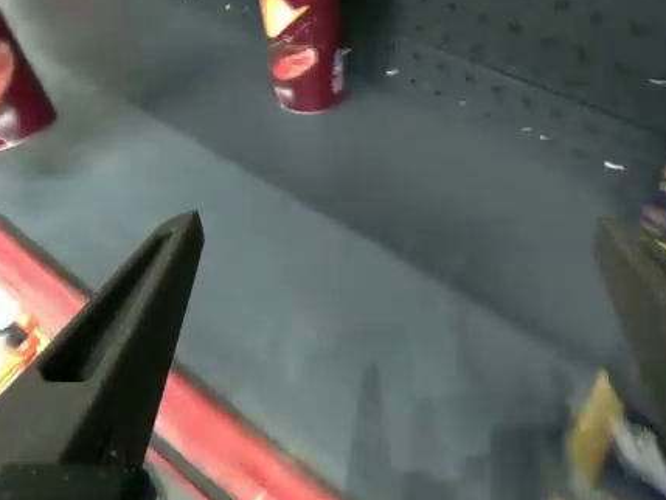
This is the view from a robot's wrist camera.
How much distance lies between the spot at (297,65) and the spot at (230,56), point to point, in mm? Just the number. 106
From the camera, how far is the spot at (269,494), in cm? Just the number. 27.5
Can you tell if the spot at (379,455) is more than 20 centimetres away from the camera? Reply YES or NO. YES
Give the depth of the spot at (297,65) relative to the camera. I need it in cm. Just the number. 39.1
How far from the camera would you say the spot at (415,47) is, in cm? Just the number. 40.2
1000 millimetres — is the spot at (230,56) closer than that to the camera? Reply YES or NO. YES
